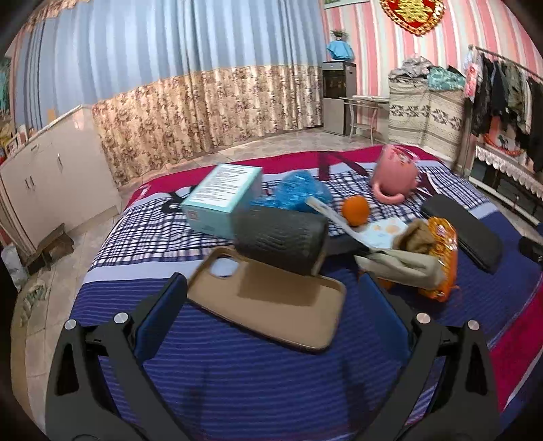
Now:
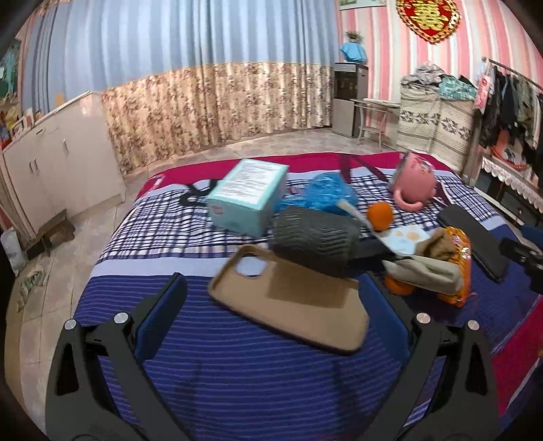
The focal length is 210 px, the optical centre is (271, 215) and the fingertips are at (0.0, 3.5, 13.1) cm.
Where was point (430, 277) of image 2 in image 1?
[402, 271]
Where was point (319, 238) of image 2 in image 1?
[278, 236]
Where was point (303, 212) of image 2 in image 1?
[264, 212]
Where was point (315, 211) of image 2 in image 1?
[283, 210]
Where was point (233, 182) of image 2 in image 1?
[207, 187]
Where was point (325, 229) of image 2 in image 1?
[285, 227]
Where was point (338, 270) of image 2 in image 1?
[307, 268]
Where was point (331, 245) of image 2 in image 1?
[291, 242]
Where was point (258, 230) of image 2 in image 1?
[230, 232]
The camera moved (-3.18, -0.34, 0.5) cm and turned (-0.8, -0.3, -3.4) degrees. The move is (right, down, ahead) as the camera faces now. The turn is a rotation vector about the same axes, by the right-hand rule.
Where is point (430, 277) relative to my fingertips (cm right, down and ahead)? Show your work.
Match in image 1: (402, 271)
Lens distortion: too large to triangulate
Depth by eye ≈ 13.9 cm
Right of the camera ≈ 13.9 cm
Down from the camera ≈ 5.4 cm
Offset = (right, down, depth) - fingertips = (13.9, 5.4, 13.9) - (0.0, 3.5, 13.1) = (13.9, 1.9, 0.8) cm
Would the fingertips close on that exact spot? no
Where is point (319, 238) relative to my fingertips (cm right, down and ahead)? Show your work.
Match in image 1: (278, 236)
Lens distortion: small
Corrected for the turn = (278, 236) rotated by (0.8, 0.3, 3.4) degrees = (278, 233)
Shift in x = 278 - 319 = -41 px
Pixels from centre = 278 - 271 = 7 px
Depth = (focal length * move right - pixels from centre * move ahead) / shift = (210 * (-3.18) - 7 * 0.5) / (-41) = (-667.8 - 3.5) / (-41) = -671.3 / (-41) = 16.4 cm
Right of the camera = (x - centre x) * depth / focal length = (319 - 271) * 16.4 / 210 = 3.7 cm
Down from the camera = (y - centre y) * depth / focal length = (238 - 215) * 16.4 / 210 = 1.8 cm
Offset = (right, down, depth) - fingertips = (3.7, 1.8, 16.4) - (0.0, 3.5, 13.1) = (3.7, -1.7, 3.3) cm
Would the fingertips close on that exact spot? no
